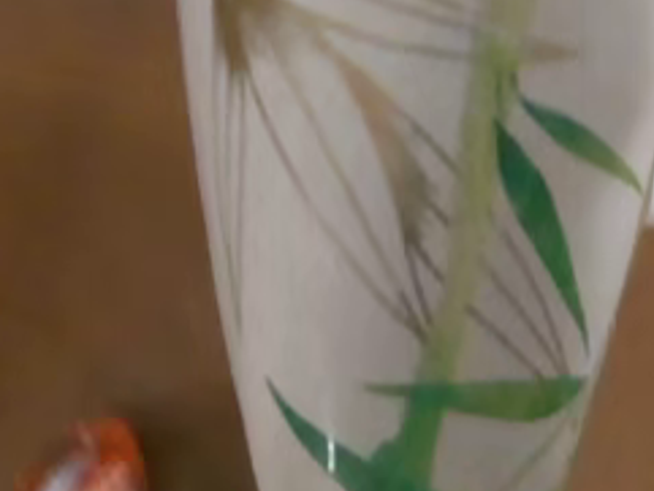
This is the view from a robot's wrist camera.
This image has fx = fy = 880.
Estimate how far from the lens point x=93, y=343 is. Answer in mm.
about 303 mm
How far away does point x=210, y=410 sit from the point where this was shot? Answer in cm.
about 27.8 cm
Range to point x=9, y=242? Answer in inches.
about 13.0 in
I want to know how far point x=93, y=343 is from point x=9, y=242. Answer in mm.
about 57 mm
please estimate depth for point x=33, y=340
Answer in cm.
about 31.2 cm
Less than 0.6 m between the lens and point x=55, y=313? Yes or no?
yes
